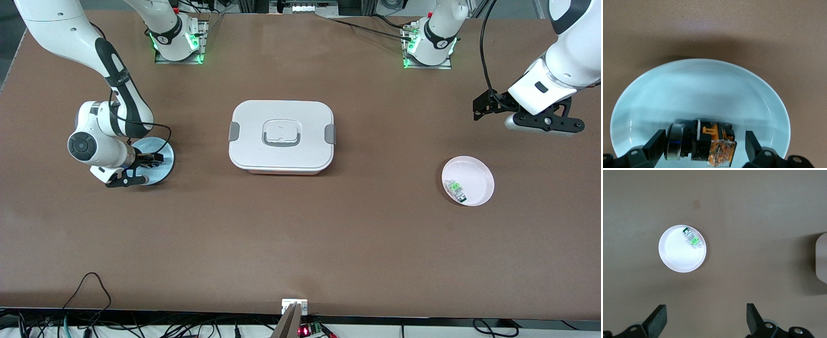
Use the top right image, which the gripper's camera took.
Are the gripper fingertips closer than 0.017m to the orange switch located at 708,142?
No
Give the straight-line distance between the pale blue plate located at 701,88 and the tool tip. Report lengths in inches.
2.5
